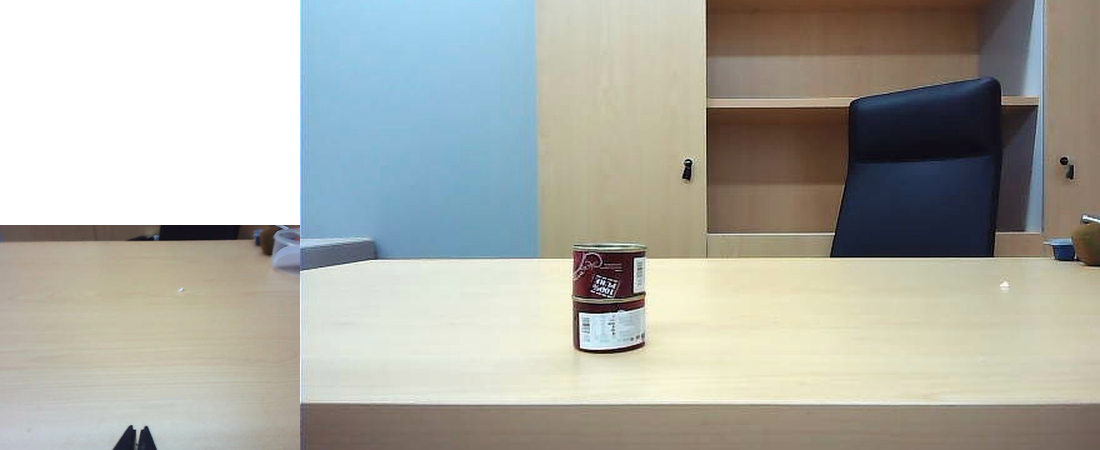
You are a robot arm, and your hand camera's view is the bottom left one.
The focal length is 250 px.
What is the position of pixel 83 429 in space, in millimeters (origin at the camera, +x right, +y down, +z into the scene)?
(-65, 89, 249)

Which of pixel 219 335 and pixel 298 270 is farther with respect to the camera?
pixel 298 270

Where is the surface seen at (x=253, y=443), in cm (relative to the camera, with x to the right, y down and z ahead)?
(9.6, 9.8, 22.9)

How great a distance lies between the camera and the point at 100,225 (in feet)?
4.725

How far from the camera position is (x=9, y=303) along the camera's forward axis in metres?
0.479

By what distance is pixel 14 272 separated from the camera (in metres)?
0.611

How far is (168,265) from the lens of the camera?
63.7 cm

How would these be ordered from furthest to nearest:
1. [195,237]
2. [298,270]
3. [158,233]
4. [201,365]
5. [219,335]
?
[158,233]
[195,237]
[298,270]
[219,335]
[201,365]

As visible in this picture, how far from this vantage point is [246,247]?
0.765m

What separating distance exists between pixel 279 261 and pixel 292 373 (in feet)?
1.249

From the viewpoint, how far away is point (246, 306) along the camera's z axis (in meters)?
0.451

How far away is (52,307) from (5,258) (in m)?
0.357

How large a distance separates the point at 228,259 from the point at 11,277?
532mm

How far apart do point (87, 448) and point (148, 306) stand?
0.280 meters

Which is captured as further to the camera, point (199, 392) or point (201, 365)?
point (201, 365)

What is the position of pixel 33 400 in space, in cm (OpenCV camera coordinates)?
(-12.6, 6.8, 28.1)

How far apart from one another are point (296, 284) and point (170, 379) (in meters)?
0.404

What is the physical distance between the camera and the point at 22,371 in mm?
321

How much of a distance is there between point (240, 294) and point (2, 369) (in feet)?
1.379

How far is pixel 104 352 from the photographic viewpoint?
34.8 centimetres

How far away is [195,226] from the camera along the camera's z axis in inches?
47.58

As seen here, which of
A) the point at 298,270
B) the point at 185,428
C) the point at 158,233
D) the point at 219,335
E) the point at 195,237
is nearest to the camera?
the point at 185,428

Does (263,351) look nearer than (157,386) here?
No
